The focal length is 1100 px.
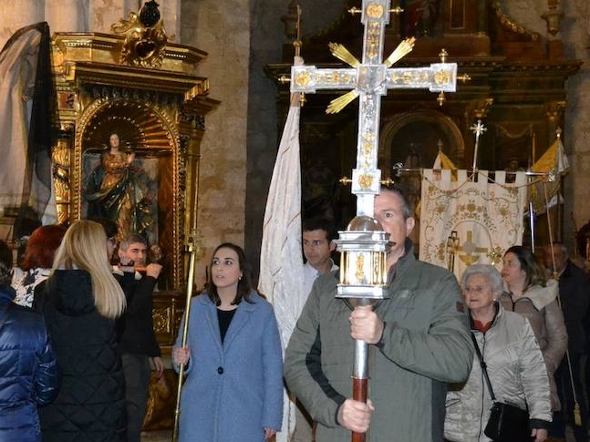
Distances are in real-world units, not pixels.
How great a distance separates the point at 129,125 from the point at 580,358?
185 inches

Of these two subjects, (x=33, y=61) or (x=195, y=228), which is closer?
(x=33, y=61)

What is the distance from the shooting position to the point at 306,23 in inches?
836

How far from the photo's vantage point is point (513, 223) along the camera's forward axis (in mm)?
12101

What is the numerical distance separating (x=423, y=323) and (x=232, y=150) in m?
12.5

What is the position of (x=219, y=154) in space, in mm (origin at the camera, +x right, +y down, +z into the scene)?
(-1095, -960, 15875)

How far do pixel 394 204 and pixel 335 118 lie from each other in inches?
656

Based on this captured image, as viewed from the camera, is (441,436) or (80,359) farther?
(80,359)

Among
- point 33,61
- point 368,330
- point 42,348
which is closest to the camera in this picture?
point 368,330

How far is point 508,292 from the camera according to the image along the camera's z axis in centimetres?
725

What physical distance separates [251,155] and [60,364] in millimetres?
15705

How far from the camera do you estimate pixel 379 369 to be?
3578 millimetres

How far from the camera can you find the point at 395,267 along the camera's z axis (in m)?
3.67

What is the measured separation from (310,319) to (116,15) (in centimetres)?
806

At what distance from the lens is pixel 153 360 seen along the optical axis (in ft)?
24.1

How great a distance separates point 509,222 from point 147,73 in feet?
14.7

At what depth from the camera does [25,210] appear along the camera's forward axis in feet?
22.9

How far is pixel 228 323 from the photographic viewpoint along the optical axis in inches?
217

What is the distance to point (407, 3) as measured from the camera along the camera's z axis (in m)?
20.4

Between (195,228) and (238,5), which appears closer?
(195,228)

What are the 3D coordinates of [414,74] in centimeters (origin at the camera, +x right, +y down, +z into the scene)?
(40, -50, 379)

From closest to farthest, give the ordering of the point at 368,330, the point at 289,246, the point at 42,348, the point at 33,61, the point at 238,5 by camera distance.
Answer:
the point at 368,330 < the point at 42,348 < the point at 289,246 < the point at 33,61 < the point at 238,5

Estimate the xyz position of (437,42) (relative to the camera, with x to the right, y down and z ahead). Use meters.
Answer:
(2.56, -3.24, 20.34)
